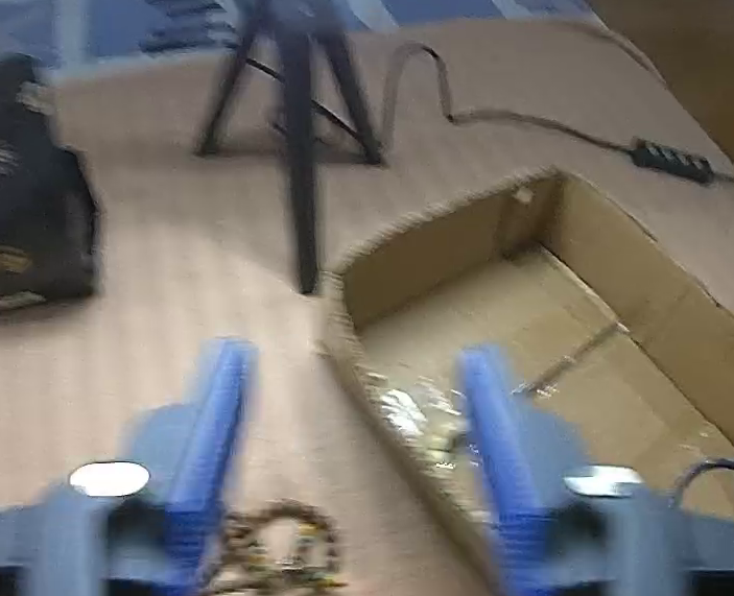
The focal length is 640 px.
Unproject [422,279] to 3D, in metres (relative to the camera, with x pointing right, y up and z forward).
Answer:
(0.030, 0.010, 0.349)

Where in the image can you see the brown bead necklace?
[235,592]

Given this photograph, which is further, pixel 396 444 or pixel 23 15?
pixel 23 15

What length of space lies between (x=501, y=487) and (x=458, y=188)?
14.40 inches

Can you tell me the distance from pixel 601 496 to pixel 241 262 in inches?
12.57

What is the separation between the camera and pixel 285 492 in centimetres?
29.3

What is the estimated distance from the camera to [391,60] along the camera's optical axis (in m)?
0.51

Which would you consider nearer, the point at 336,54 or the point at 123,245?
the point at 336,54

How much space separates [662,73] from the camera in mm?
1172

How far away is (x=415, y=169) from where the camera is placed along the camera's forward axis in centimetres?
43.3

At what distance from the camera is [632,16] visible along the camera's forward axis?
1307 millimetres

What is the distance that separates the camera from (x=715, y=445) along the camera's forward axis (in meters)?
0.32

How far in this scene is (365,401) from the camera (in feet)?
0.96

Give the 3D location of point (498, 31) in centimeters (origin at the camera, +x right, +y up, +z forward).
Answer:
(12.4, 24.4, 55.3)

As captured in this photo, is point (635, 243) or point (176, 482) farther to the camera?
point (635, 243)

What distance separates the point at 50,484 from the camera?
277 millimetres

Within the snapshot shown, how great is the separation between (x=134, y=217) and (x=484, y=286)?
0.22 meters

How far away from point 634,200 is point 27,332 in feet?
1.34
